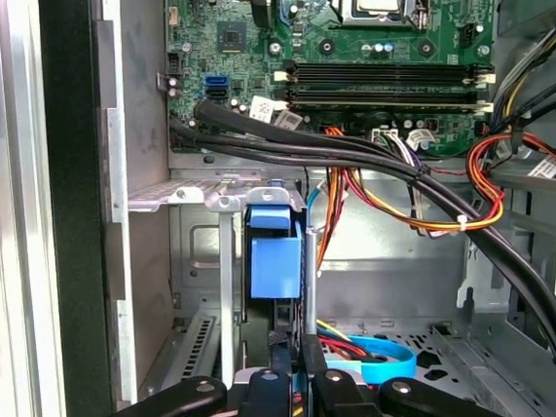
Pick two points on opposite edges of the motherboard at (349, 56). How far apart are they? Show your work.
Physical size ≈ 24.3 cm
Opposite edges: (167, 56), (490, 56)
Apparent size = 490 − 167 = 323 px
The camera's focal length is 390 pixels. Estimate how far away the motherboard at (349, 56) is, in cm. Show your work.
Depth = focal length × physical size / apparent size = 390 × 24.3 / 323 = 29.3 cm
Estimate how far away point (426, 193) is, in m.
0.240
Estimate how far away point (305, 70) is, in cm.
28.1
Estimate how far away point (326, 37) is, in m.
0.287
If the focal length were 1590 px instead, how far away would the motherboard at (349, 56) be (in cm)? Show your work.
Depth = focal length × physical size / apparent size = 1590 × 24.3 / 323 = 119.6 cm
